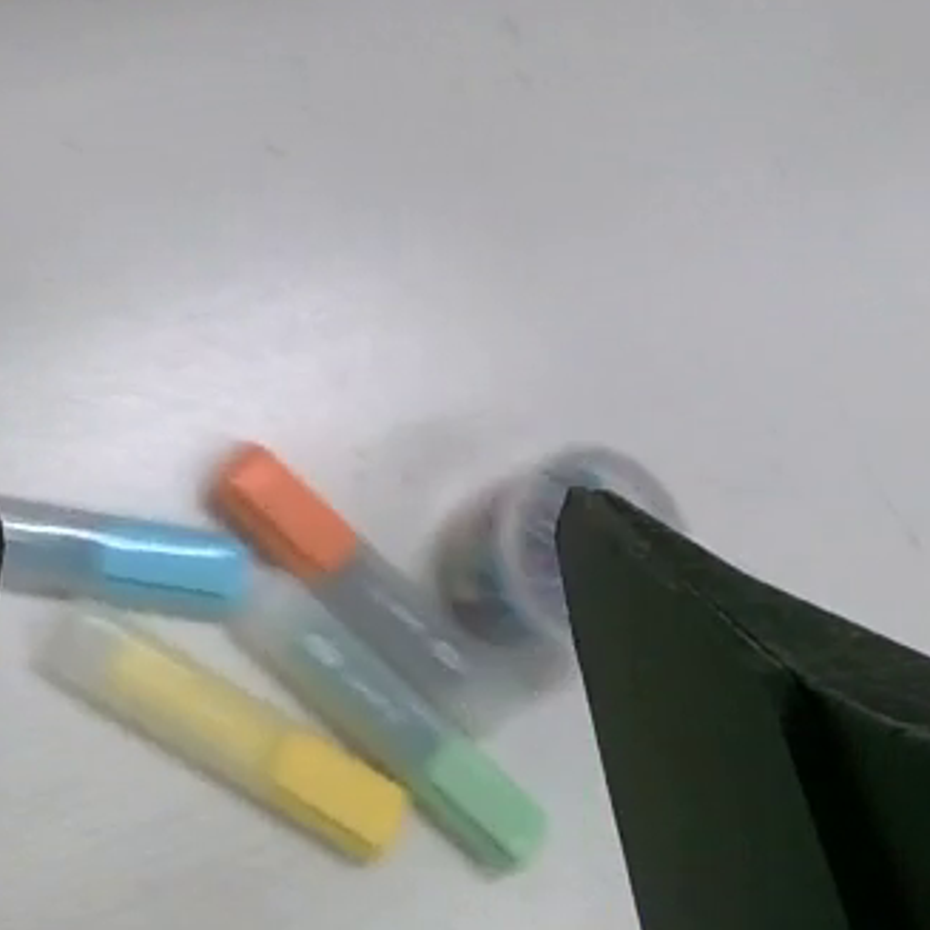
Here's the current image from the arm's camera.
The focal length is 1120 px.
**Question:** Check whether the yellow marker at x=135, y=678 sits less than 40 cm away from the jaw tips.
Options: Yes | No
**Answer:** Yes

